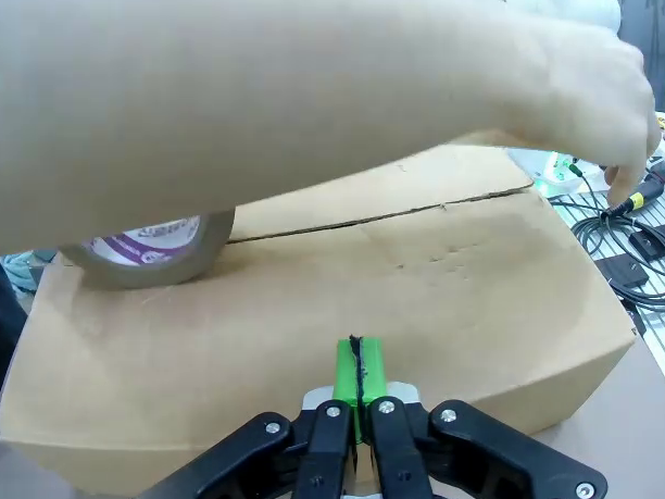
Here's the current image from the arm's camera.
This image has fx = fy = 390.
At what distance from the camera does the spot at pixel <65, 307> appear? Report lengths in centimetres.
The spot at pixel <65, 307> is at a depth of 20.1 centimetres.
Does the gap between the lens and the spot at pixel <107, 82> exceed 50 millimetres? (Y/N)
Y.
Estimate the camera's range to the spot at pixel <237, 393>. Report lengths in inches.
The spot at pixel <237, 393> has a depth from the camera of 6.4 inches.
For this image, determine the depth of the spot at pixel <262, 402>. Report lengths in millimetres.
The distance between the lens and the spot at pixel <262, 402> is 158 millimetres.
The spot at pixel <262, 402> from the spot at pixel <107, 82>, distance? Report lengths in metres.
A string stretched from the spot at pixel <262, 402> to the spot at pixel <107, 82> would measure 0.135 metres.
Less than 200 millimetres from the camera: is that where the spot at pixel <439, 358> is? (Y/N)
Y.
